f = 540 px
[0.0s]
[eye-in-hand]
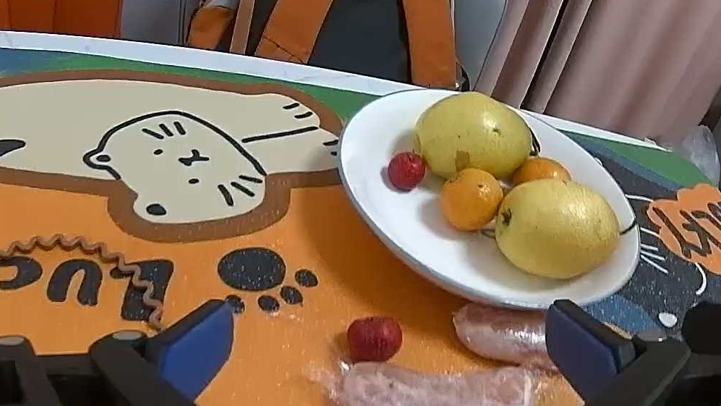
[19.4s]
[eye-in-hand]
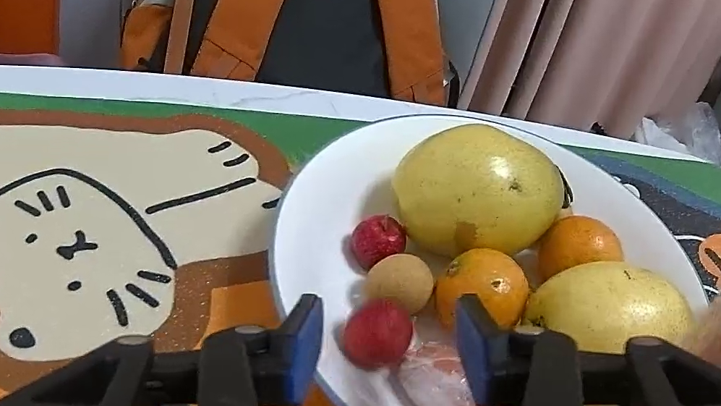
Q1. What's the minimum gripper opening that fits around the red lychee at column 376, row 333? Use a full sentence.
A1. From the image, the width of the red lychee at column 376, row 333 is estimated at 2.4 cm.

